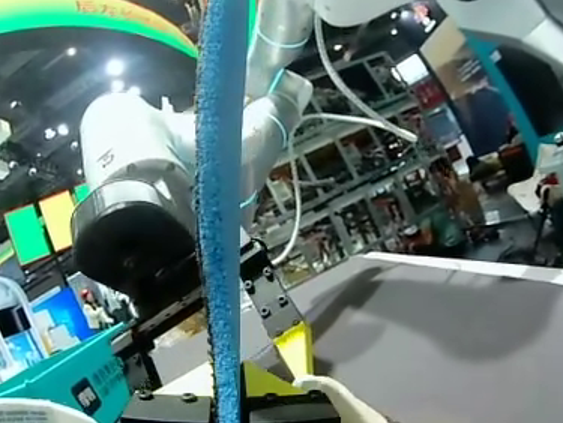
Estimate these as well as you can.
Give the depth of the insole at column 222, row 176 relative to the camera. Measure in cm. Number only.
7.1

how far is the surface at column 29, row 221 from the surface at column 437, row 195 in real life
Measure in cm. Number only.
762.3

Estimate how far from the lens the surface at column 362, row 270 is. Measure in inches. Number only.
29.4

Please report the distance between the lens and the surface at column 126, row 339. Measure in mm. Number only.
190

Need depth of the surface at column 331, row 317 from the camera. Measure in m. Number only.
0.528

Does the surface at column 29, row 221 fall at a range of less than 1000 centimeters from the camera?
Yes

